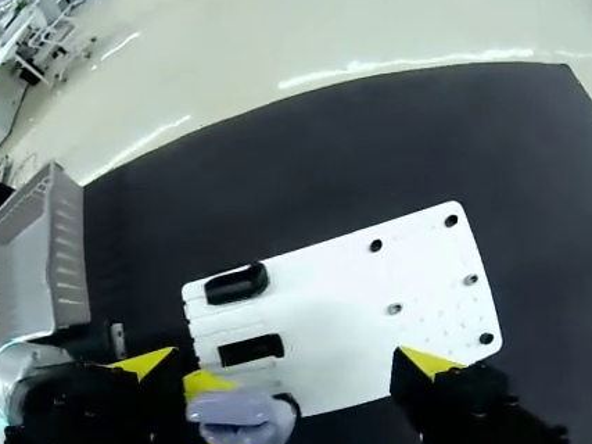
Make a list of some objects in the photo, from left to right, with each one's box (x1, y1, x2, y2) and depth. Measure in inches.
- white perforated board: [182, 203, 502, 416], 10.3 in
- black plastic part: [204, 262, 269, 305], 9.9 in
- black plastic part: [219, 334, 284, 366], 9.7 in

